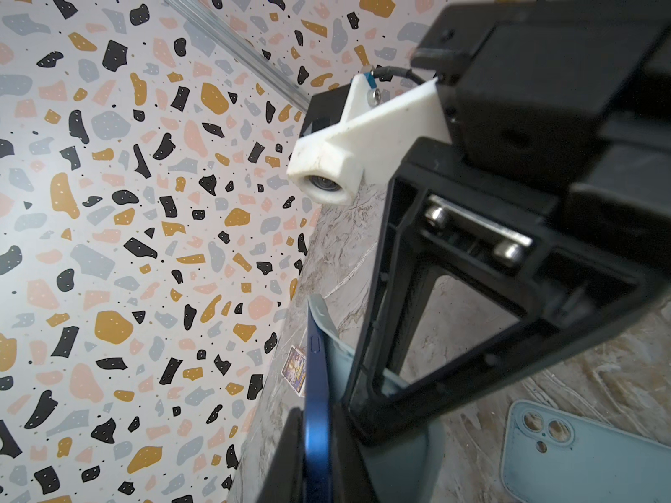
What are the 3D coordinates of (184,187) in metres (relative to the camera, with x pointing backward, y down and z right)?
(-0.591, -0.127, -0.328)

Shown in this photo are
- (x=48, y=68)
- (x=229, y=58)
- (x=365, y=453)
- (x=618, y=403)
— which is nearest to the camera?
(x=365, y=453)

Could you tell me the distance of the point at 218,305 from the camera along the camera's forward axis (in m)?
0.617

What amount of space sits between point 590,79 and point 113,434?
730mm

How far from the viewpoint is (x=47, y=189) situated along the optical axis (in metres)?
0.464

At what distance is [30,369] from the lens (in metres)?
0.432

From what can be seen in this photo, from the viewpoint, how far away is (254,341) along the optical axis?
2.163 ft

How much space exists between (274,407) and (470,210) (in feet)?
1.974

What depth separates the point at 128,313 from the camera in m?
0.519

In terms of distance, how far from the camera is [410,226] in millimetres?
88

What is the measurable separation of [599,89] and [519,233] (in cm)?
2.8

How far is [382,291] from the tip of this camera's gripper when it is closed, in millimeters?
49

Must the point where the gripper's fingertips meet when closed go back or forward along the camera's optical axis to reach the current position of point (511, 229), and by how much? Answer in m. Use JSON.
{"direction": "back", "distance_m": 0.021}

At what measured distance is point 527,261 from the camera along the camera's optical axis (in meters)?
0.067

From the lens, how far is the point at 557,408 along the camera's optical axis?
9.71 inches

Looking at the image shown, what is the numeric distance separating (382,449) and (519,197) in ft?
0.254

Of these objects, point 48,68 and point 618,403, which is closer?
point 618,403

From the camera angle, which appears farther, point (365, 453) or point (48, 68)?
point (48, 68)

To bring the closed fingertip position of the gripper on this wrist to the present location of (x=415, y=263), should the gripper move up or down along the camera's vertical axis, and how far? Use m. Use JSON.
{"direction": "up", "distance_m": 0.051}

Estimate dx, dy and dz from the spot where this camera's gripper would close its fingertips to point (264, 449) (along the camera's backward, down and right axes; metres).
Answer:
(-0.440, 0.311, -0.132)

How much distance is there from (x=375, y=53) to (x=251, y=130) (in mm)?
316

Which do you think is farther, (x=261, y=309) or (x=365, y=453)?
(x=261, y=309)

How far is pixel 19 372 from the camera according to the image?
0.424 metres

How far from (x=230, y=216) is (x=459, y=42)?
639 millimetres

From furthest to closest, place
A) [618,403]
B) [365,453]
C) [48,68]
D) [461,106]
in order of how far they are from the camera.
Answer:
[48,68] → [618,403] → [365,453] → [461,106]

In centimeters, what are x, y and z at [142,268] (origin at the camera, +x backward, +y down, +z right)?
(-53.8, 3.3, -39.0)

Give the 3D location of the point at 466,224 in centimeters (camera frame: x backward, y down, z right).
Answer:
(-7.9, -0.6, 3.5)
